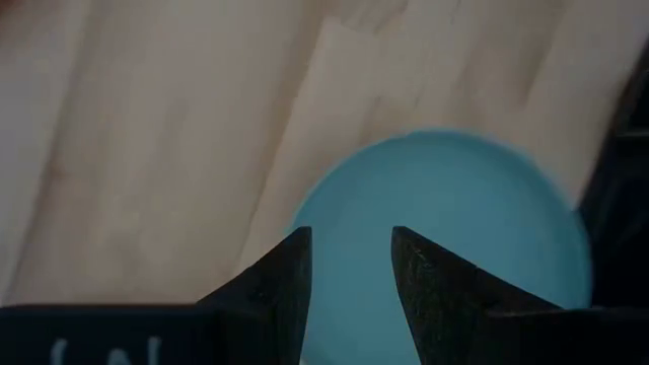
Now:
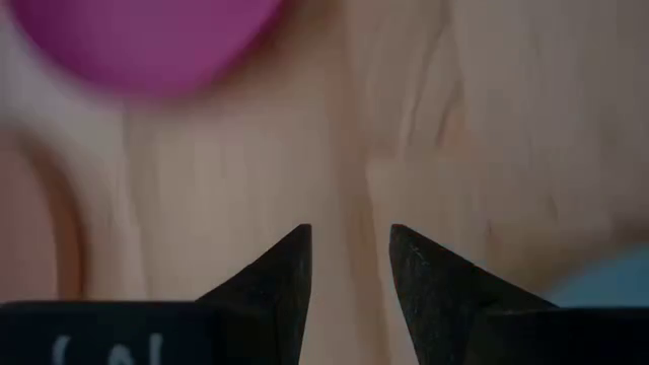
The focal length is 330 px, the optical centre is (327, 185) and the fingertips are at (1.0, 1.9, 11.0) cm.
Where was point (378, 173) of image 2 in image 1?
[331, 35]
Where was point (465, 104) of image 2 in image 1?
[407, 13]
